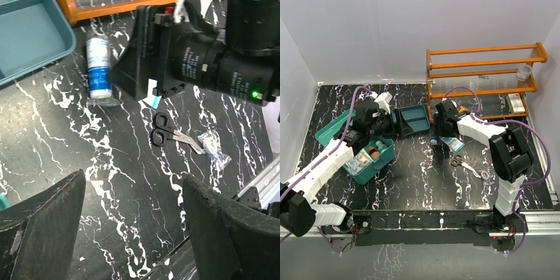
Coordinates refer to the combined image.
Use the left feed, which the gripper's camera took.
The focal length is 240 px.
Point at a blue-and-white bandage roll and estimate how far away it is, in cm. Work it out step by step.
Position in the image: (98, 66)
Opposite edges: (98, 36), (99, 98)
Span in the image = √((99 - 98)² + (98 - 36)²) = 62 px
Physical span ≈ 9.0 cm
Depth = focal length · physical span / span in the image = 240 · 9.0 / 62 = 34.8 cm
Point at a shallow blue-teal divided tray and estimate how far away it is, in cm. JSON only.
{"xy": [0, 42], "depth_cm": 29.0}
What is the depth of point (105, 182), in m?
0.37
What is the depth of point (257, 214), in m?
0.08
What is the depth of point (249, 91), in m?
0.22
